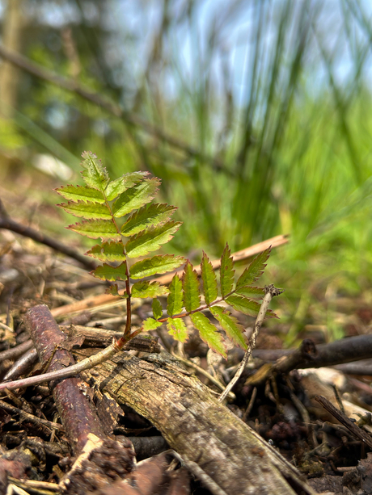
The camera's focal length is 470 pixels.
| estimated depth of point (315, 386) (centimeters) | 23.7 |
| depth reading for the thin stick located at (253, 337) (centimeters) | 19.2 |
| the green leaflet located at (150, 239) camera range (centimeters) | 19.2 |
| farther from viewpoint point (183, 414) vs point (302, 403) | point (302, 403) |
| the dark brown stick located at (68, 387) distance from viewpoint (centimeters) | 18.4 |
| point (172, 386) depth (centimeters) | 18.8 |
